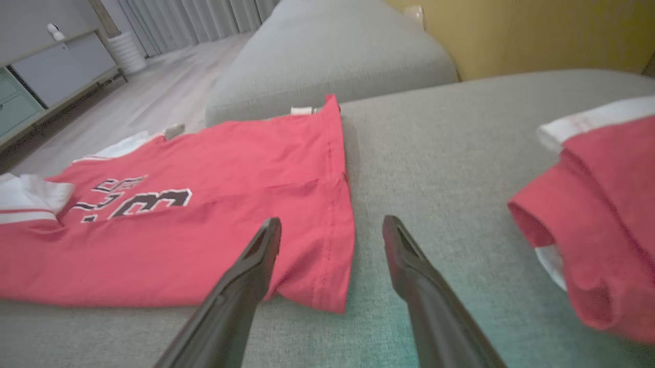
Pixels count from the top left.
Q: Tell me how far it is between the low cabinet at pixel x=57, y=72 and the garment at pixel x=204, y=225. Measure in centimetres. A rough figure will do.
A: approx. 271 cm
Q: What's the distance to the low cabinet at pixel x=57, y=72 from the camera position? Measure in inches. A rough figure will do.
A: approx. 70 in
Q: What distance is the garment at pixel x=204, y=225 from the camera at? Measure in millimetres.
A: approx. 183 mm
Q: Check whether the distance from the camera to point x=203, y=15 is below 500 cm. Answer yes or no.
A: yes
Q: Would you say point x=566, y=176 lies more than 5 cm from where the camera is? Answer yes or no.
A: yes
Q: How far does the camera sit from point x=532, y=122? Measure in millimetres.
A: approx. 216 mm
